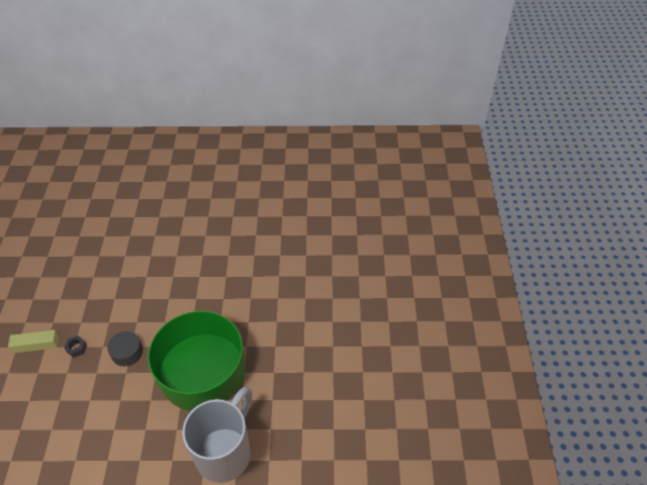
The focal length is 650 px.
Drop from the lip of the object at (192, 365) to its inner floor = 0.057 meters
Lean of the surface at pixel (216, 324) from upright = 2 degrees
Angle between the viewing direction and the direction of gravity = 39 degrees
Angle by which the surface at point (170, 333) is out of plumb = 2 degrees
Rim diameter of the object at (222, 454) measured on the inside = 0.070 meters
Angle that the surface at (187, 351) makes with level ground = 0 degrees
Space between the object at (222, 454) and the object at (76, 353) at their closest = 0.224 meters
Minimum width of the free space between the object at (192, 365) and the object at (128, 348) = 0.031 meters
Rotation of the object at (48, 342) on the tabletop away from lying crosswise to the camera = 8 degrees
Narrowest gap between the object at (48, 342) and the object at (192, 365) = 0.156 meters
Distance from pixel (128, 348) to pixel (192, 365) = 0.092 meters
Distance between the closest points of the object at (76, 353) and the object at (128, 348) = 0.038 meters
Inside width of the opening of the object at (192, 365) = 0.122 meters
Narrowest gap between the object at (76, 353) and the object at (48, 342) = 0.016 meters
